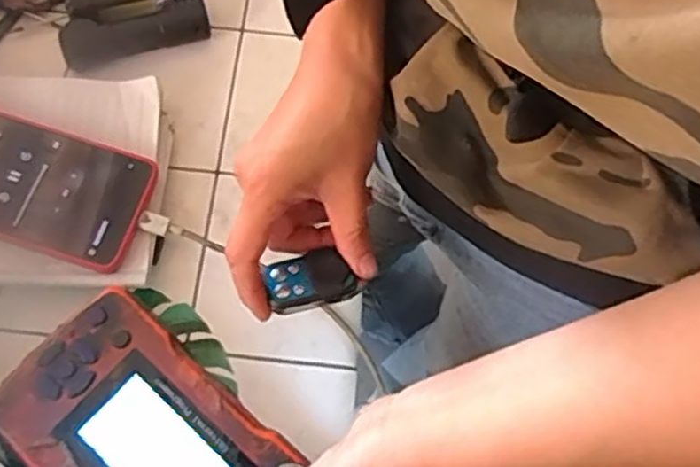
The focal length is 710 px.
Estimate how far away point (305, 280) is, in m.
0.36
